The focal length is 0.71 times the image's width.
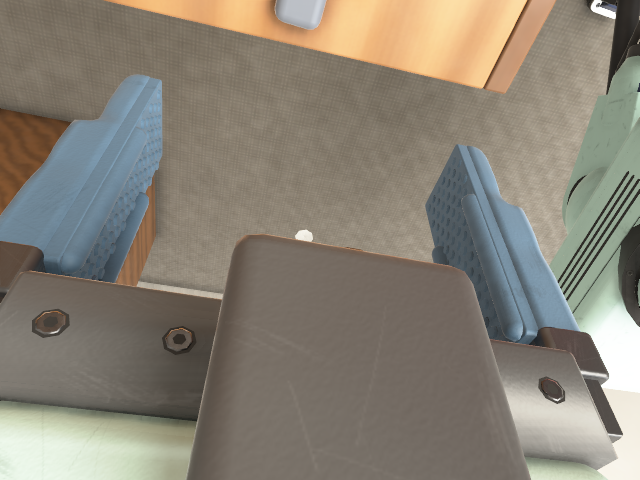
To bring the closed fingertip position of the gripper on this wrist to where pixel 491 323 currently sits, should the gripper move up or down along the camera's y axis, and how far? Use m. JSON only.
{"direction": "down", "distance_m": 0.051}

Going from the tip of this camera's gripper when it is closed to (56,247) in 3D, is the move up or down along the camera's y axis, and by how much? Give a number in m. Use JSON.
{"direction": "down", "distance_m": 0.032}

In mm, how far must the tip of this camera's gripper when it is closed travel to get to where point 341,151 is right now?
1044

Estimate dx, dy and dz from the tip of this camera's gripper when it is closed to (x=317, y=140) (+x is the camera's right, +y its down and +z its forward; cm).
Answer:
(-0.2, -21.9, 100.2)

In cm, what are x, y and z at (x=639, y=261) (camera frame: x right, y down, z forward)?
(27.6, 1.9, 39.8)

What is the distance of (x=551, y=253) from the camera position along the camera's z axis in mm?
1431

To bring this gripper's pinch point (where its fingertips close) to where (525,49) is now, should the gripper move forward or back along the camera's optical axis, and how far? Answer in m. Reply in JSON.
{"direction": "forward", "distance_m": 0.105}

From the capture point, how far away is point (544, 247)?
4.636 feet

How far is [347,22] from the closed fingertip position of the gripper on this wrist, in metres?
0.132

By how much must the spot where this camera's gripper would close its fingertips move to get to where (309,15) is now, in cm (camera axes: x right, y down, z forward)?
(-0.1, -8.5, 8.2)

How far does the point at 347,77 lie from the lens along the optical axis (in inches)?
41.02

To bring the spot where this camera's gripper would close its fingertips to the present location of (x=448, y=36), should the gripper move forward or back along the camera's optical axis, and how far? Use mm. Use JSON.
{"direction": "forward", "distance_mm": 101}

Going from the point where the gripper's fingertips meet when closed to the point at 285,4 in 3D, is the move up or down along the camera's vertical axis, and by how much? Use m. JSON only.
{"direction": "up", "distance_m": 0.089}

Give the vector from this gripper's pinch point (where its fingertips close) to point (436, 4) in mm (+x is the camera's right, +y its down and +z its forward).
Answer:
(66, -94, 89)

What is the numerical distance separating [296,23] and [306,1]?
0.012 m

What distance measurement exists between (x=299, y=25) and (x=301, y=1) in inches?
0.49

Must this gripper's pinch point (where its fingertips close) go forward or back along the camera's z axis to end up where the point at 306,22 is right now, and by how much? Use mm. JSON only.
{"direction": "forward", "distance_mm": 85}

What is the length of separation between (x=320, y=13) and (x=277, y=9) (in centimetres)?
2.2

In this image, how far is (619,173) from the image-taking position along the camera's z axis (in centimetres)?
43.6

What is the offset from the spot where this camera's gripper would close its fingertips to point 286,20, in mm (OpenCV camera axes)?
(-13, -84, 85)
